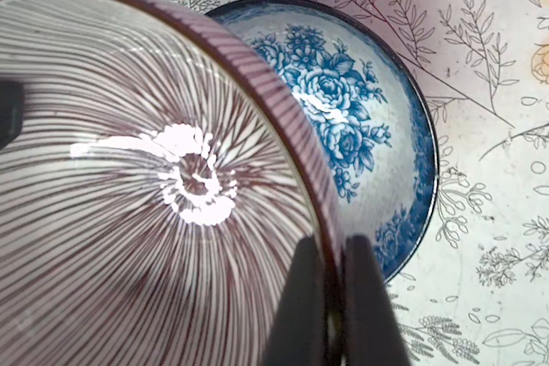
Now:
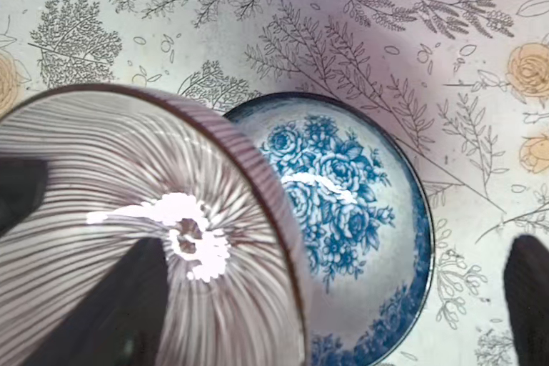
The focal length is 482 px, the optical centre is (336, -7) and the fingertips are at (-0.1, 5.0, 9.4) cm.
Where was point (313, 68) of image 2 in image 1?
out of view
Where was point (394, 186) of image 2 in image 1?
[390, 103]
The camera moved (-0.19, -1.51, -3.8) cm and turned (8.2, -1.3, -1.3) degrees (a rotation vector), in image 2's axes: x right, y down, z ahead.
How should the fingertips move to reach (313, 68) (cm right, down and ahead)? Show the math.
Match in image 1: out of view, so can't triangulate
Depth ≈ 26.6 cm
Right of the camera ≈ -1.3 cm
Down from the camera ≈ 3.9 cm
From the fingertips = (right, down, depth) - fingertips = (-1.3, 3.9, 26.6) - (-0.1, 5.0, 9.4) = (-1.2, -1.1, 17.2) cm
Between the fingers? no
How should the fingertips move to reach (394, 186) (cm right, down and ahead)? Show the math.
Match in image 1: (390, 103)
Lens distortion: small
Corrected for the turn = (390, 103) rotated by (-8.2, 1.3, 1.3) degrees = (400, 180)
Parallax in x = 400 - 394 = 6 px, too small to triangulate
Depth ≈ 23.6 cm
Right of the camera ≈ 2.8 cm
Down from the camera ≈ 8.9 cm
From the fingertips = (right, down, depth) - fingertips = (2.8, 8.9, 23.6) - (-0.1, 5.0, 9.4) = (2.9, 3.9, 14.2) cm
Between the fingers? no
